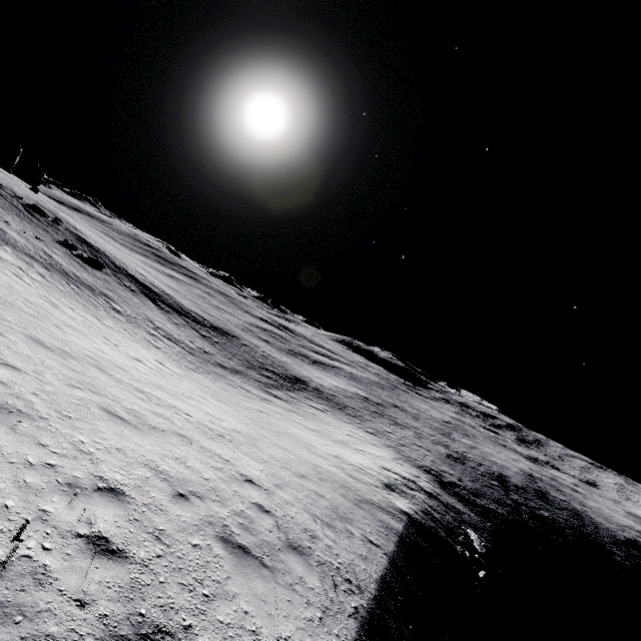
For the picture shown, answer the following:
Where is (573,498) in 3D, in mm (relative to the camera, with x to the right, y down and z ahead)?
(43522, 30594, 55156)

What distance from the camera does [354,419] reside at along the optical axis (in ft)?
128

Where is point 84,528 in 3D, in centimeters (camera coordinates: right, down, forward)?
(-282, 248, 383)

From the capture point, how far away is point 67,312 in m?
16.5

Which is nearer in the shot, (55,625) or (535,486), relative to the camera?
(55,625)

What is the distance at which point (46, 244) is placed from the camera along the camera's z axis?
2831 centimetres

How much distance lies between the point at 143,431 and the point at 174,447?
799mm

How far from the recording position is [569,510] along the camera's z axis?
46.5 metres

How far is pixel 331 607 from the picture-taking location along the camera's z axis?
18.7 ft

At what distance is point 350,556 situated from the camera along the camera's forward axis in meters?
8.15

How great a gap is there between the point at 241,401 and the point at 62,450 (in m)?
18.8

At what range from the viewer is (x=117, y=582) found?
138 inches

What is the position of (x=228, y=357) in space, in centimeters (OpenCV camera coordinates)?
(-1079, 430, 3772)

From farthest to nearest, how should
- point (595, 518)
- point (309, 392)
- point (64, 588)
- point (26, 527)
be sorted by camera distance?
point (595, 518) → point (309, 392) → point (26, 527) → point (64, 588)

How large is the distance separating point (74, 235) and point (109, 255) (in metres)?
4.83

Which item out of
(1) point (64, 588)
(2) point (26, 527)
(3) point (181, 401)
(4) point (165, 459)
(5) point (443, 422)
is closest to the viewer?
(1) point (64, 588)

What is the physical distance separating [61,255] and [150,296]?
1137 centimetres

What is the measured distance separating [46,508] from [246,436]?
9.66 meters

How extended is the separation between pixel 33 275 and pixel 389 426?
4102cm

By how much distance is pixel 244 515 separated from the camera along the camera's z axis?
6.62m

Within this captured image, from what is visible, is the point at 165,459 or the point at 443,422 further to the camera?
the point at 443,422

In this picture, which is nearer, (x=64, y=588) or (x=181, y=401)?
(x=64, y=588)

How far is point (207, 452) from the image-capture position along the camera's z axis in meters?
8.59
